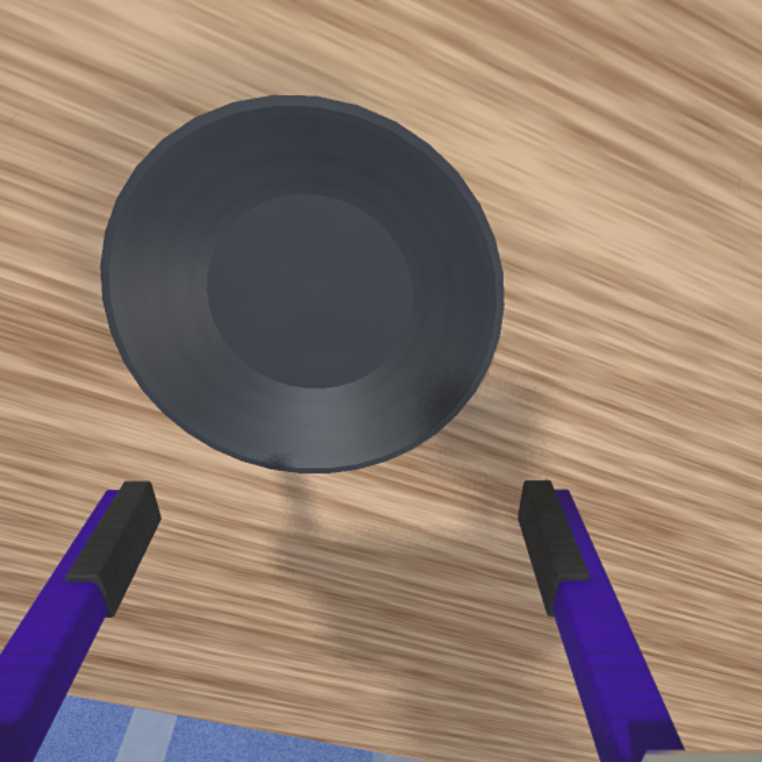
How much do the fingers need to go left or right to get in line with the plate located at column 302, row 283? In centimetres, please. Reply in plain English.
The lateral offset of the plate located at column 302, row 283 from the gripper fingertips is 2.1 centimetres to the left.

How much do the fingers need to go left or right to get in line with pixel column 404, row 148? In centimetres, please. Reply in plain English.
The lateral offset of pixel column 404, row 148 from the gripper fingertips is 1.8 centimetres to the right.

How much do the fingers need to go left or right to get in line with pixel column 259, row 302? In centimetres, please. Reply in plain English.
The lateral offset of pixel column 259, row 302 from the gripper fingertips is 4.0 centimetres to the left.

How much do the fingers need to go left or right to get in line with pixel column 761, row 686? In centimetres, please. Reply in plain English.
The lateral offset of pixel column 761, row 686 from the gripper fingertips is 27.4 centimetres to the right.

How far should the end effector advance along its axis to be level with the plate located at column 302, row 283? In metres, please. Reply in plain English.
For the fingertips to be even with the plate located at column 302, row 283, the arm must advance 0.111 metres.

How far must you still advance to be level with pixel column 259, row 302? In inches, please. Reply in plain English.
Depth-wise, along the approach, pixel column 259, row 302 lies in front of the fingers by 4.3 inches.

